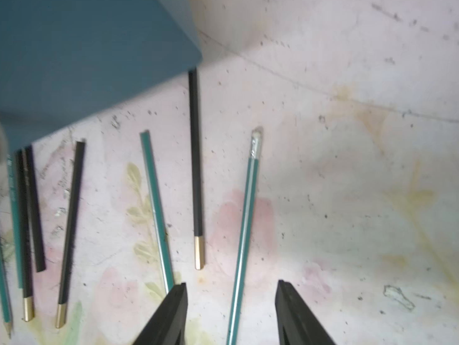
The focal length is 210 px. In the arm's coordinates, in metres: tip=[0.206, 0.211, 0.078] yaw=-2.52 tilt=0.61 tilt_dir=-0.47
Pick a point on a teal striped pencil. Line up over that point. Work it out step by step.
Teal striped pencil: at (244, 225)
Spot straight below the gripper: (257, 254)
Gap right in the picture: about -0.009 m
Gap up in the picture: about 0.020 m
Picture right, in the arm's axes = (cos(yaw), sin(yaw)) = (cos(-2.52), sin(-2.52)) = (-0.813, -0.582)
Picture up, in the arm's axes = (-sin(yaw), cos(yaw)) = (0.582, -0.813)
Move = gap right * picture right + gap up * picture up = -0.009 * (-0.813, -0.582) + 0.020 * (0.582, -0.813) = (0.019, -0.011) m
Goal = tip + move = (0.206, 0.211) + (0.019, -0.011) = (0.225, 0.200) m
Length of the move = sqrt(0.019^2 + (-0.011)^2) = 0.022 m
Lined up to begin with (within 0.02 m)? 0.022 >= 0.02, so no
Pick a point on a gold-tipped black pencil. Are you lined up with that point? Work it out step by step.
Gold-tipped black pencil: at (195, 160)
Spot straight below the gripper: (257, 254)
Gap right in the picture: about -0.048 m
Gap up in the picture: about 0.067 m
Picture right, in the arm's axes = (cos(yaw), sin(yaw)) = (cos(-2.52), sin(-2.52)) = (-0.813, -0.582)
Picture up, in the arm's axes = (-sin(yaw), cos(yaw)) = (0.582, -0.813)
Move = gap right * picture right + gap up * picture up = -0.048 * (-0.813, -0.582) + 0.067 * (0.582, -0.813) = (0.078, -0.027) m
Goal = tip + move = (0.206, 0.211) + (0.078, -0.027) = (0.284, 0.184) m
Length of the move = sqrt(0.078^2 + (-0.027)^2) = 0.083 m
Lined up (within 0.02 m)? 0.083 >= 0.02, so no
